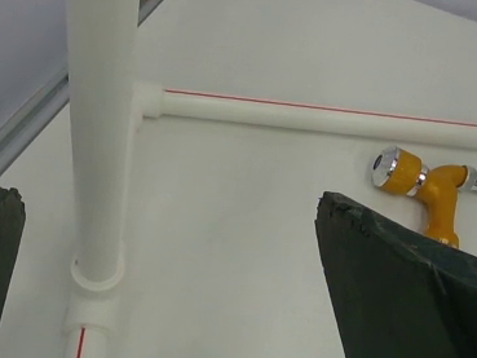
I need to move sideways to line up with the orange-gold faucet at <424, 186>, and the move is 21 centimeters to the right.
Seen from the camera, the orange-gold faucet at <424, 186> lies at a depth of 42 centimeters.
